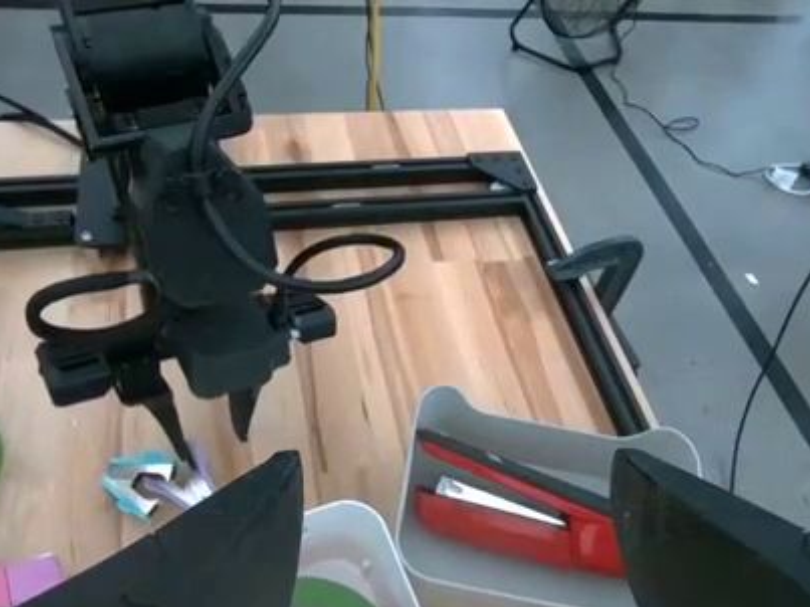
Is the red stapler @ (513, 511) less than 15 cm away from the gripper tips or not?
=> no
